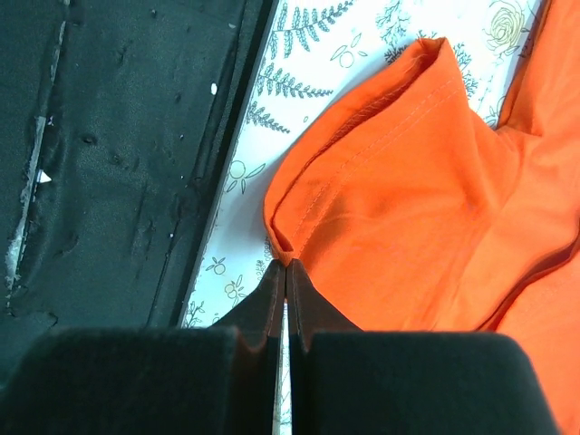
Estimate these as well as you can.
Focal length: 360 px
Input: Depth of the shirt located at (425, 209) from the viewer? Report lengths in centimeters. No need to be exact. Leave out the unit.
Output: 19
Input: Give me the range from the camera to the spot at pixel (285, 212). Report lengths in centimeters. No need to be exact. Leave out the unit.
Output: 18
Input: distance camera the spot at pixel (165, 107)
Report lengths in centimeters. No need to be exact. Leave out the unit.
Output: 15
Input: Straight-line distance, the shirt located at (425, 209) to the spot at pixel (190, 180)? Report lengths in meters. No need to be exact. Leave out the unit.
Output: 0.12
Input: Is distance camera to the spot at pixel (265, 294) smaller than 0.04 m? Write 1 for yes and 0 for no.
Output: 0
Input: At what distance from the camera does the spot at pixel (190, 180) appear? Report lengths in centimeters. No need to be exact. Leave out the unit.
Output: 17
